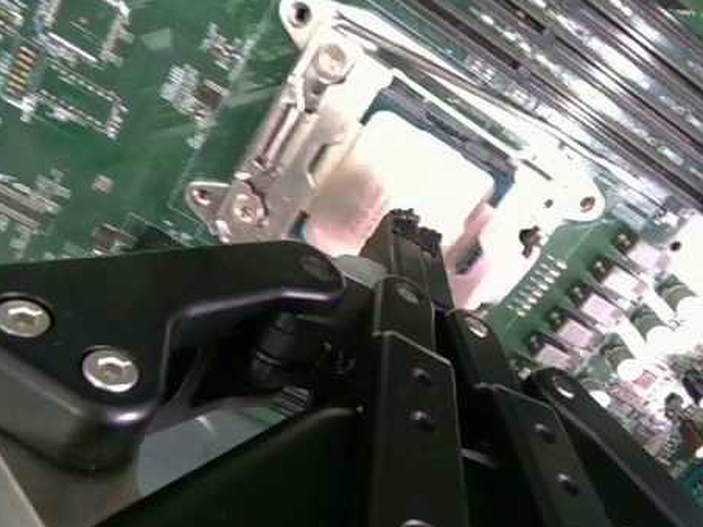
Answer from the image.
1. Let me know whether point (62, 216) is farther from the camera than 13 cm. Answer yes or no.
Yes
